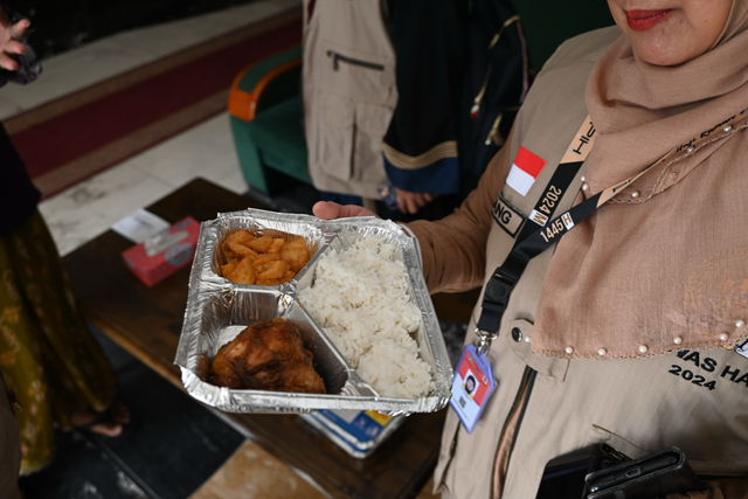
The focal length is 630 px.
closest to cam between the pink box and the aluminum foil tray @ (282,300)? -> the aluminum foil tray
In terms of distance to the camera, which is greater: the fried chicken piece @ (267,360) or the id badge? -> the id badge
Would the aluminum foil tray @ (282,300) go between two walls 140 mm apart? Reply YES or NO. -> NO
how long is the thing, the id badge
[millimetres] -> 85 mm
